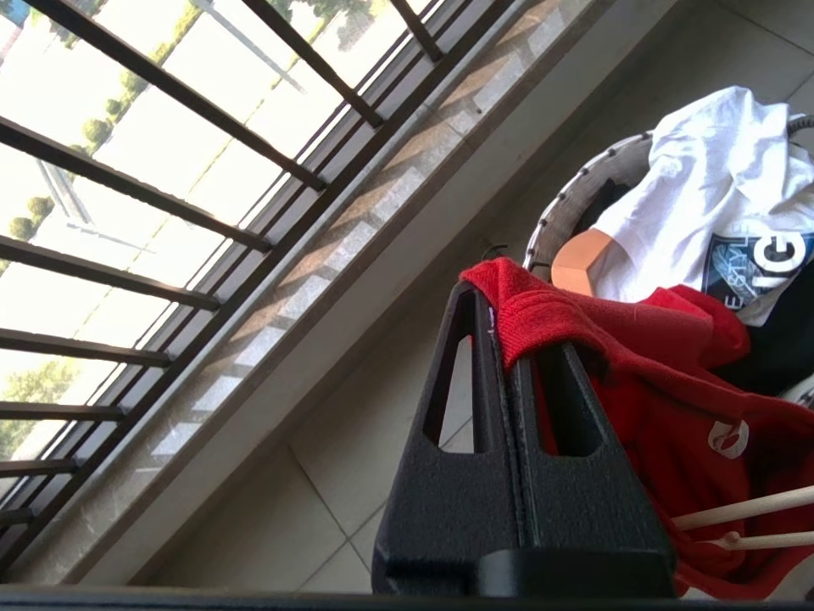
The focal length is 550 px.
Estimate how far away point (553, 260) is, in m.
0.725
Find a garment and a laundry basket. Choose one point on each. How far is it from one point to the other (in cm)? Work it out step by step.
Garment: pixel (719, 223), depth ≈ 60.2 cm
Laundry basket: pixel (621, 164), depth ≈ 69.2 cm
Difference in the image plane ≈ 12.0 cm
Depth difference = 69.2 - 60.2 = 9.0 cm
Straight-line distance = sqrt(difference in the image plane^2 + depth difference^2) = sqrt(12.0^2 + 9.0^2) = 15.0 cm
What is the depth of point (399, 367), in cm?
113.2
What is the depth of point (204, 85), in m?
0.667
